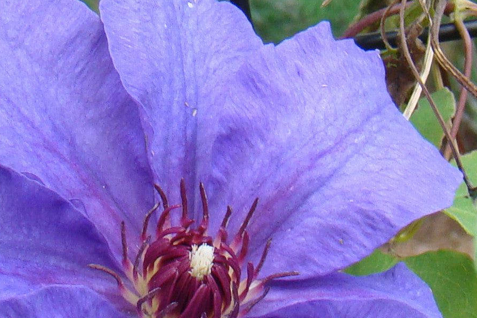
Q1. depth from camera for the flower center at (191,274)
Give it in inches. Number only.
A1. 8.9

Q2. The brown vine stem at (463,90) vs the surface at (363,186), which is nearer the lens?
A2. surface at (363,186)

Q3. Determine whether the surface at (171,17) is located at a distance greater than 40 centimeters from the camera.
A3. Nope.

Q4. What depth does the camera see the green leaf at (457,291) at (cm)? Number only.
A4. 26.0

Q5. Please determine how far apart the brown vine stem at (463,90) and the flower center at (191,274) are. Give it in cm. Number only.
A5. 9.7

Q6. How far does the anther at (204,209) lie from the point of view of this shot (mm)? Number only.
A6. 234

